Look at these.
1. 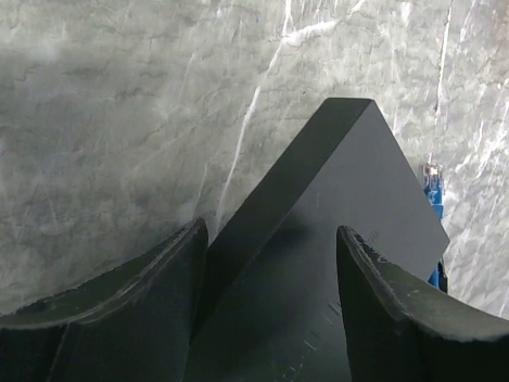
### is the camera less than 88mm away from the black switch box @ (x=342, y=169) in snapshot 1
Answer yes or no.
no

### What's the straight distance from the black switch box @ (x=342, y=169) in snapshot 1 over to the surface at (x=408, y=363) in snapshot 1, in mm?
The black switch box @ (x=342, y=169) in snapshot 1 and the surface at (x=408, y=363) in snapshot 1 are 100mm apart.

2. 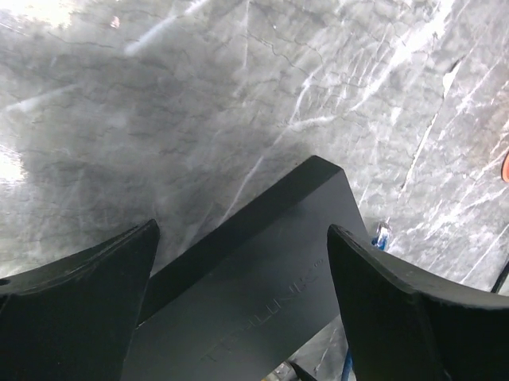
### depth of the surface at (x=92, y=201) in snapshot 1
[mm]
The picture puts the surface at (x=92, y=201) in snapshot 1 at a depth of 132mm.

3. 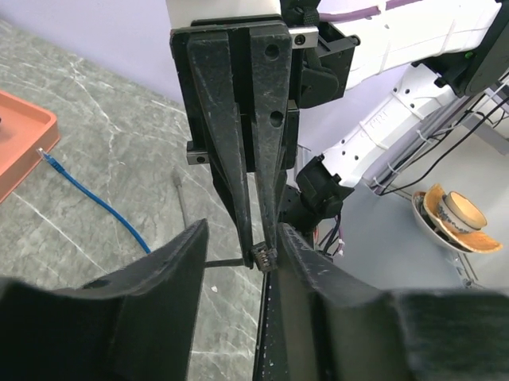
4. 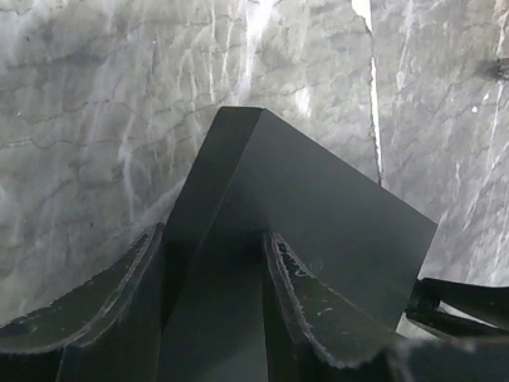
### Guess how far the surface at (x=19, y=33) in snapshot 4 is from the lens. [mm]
Seen from the camera, the surface at (x=19, y=33) in snapshot 4 lies at a depth of 126mm.

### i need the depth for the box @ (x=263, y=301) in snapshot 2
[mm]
Along the camera's viewing axis, the box @ (x=263, y=301) in snapshot 2 is 169mm out.

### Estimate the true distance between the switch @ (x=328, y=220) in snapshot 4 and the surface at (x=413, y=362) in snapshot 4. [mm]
Going straight from the switch @ (x=328, y=220) in snapshot 4 to the surface at (x=413, y=362) in snapshot 4 covers 128mm.

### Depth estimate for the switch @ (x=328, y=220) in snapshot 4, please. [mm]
In camera coordinates, the switch @ (x=328, y=220) in snapshot 4 has a depth of 161mm.

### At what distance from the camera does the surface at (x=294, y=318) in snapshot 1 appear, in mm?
The depth at the surface at (x=294, y=318) in snapshot 1 is 155mm.

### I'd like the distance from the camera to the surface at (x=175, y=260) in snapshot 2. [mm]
The camera sees the surface at (x=175, y=260) in snapshot 2 at a depth of 163mm.

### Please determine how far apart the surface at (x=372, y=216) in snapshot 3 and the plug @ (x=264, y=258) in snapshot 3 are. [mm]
The segment joining the surface at (x=372, y=216) in snapshot 3 and the plug @ (x=264, y=258) in snapshot 3 has a length of 647mm.

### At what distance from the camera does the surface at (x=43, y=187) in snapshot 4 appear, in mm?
The depth at the surface at (x=43, y=187) in snapshot 4 is 136mm.

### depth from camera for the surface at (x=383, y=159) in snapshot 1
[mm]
Along the camera's viewing axis, the surface at (x=383, y=159) in snapshot 1 is 167mm out.

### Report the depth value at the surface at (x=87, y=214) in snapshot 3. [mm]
The surface at (x=87, y=214) in snapshot 3 sits 432mm from the camera.

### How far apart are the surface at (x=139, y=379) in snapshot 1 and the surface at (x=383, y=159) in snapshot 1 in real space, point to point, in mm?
distance from the surface at (x=139, y=379) in snapshot 1 to the surface at (x=383, y=159) in snapshot 1 is roughly 120mm

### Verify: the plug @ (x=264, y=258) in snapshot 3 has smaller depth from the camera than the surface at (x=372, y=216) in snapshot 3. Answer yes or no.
yes

